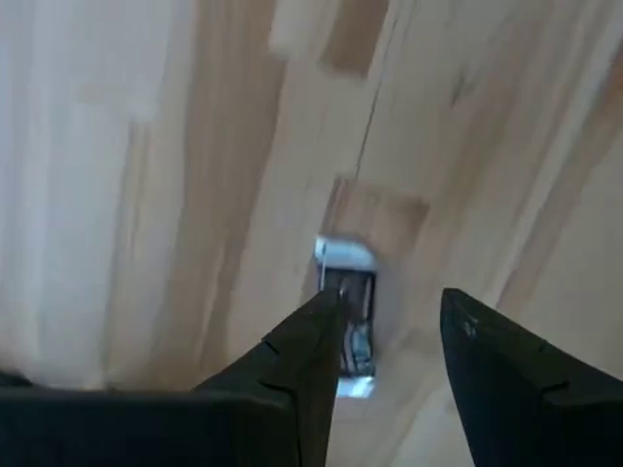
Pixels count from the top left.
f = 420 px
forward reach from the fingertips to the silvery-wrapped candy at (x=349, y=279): 9 centimetres
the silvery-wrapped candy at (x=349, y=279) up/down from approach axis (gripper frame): down 3 centimetres
